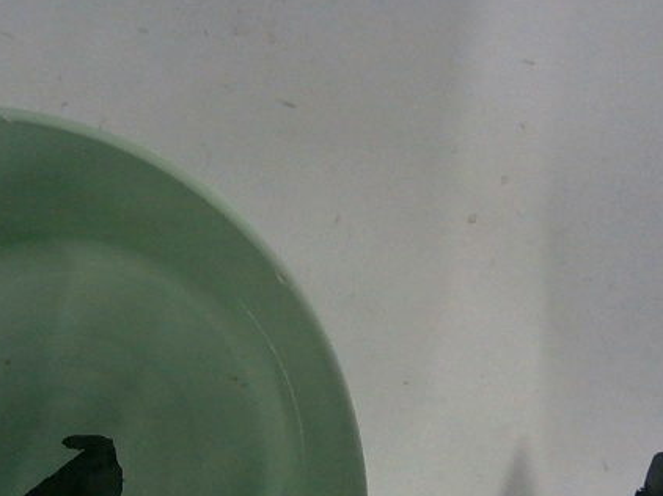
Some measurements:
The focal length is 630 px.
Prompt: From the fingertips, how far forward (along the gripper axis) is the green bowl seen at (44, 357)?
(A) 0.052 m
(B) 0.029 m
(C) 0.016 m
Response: (B)

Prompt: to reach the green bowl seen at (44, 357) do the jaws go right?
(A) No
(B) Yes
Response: (A)

